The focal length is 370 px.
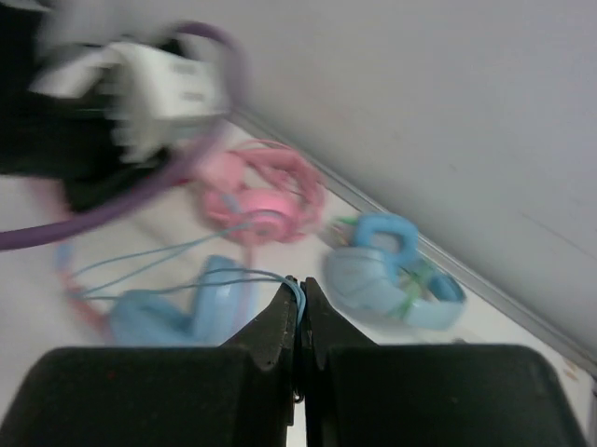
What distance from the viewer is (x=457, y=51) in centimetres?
49.2

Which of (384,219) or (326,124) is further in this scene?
(326,124)

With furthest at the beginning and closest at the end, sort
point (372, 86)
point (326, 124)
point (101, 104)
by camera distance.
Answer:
point (326, 124) → point (372, 86) → point (101, 104)

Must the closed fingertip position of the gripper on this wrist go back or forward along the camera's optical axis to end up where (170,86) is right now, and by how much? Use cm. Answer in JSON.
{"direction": "forward", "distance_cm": 6.6}

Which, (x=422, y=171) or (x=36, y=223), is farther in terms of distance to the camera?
(x=422, y=171)

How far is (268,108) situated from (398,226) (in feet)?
1.166

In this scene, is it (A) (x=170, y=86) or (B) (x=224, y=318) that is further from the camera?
(B) (x=224, y=318)

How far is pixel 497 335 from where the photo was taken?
0.637m

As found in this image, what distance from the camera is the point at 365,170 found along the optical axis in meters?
0.705

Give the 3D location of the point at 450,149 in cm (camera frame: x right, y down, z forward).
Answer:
(23.6, -12.3, 58.7)

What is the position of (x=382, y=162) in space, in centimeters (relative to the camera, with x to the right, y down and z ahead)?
(14.6, -11.6, 67.0)

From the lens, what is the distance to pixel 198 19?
673mm

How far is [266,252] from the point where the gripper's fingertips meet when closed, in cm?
44.5

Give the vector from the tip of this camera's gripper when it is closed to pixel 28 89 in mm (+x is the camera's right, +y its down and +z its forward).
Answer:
(-135, -91, 32)

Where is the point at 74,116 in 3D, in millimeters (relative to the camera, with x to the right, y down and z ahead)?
(-143, -68, 227)

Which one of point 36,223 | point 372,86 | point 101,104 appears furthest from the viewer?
point 372,86

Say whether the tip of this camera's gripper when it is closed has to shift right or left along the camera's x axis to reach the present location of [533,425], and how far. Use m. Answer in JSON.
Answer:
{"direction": "right", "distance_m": 0.021}

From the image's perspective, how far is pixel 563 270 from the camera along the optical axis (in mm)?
622

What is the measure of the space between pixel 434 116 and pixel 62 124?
1.654ft

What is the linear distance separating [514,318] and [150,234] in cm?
65.6

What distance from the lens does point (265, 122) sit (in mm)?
740

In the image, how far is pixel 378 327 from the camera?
0.582 metres

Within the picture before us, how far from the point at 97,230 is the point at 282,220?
269mm

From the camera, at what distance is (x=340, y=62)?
588 millimetres

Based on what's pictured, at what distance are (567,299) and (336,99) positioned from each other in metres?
0.549

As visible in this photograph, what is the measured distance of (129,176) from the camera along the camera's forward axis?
0.254 metres

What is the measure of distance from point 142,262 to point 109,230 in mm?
70
